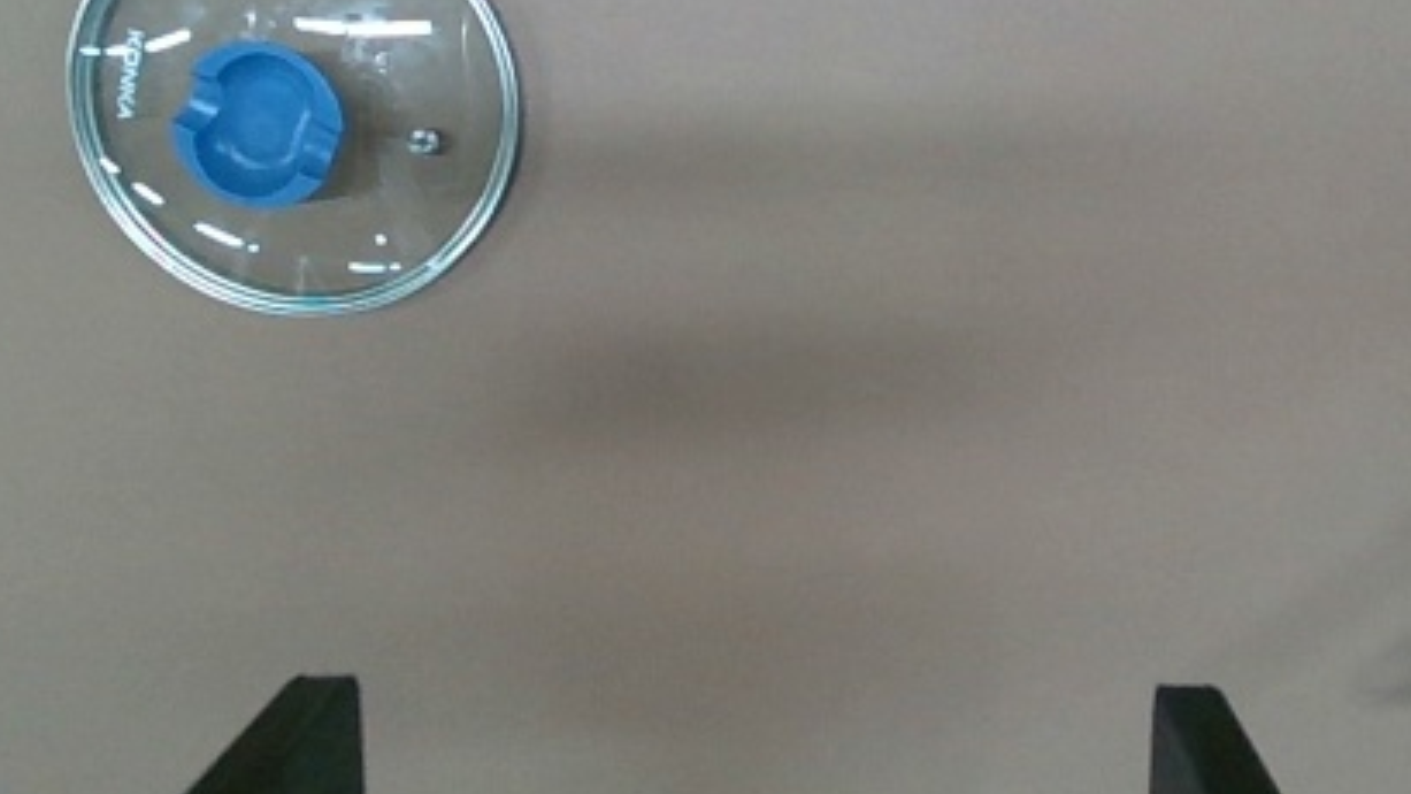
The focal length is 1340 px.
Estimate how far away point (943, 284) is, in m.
0.572
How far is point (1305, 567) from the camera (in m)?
0.617
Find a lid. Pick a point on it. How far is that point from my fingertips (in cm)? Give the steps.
Where the fingertips would meet: pixel (765, 707), depth: about 16.4 cm
Lid: pixel (291, 74), depth: about 50.3 cm
Ahead = object depth - fingertip depth = 50.3 - 16.4 = 33.9 cm
Right of the fingertips: about -20.0 cm
Down from the fingertips: about -11.0 cm
Distance = sqrt(ahead^2 + right^2 + down^2) = sqrt(33.9^2 + (-20.0)^2 + (-11.0)^2) = 40.9 cm
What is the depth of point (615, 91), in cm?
54.4
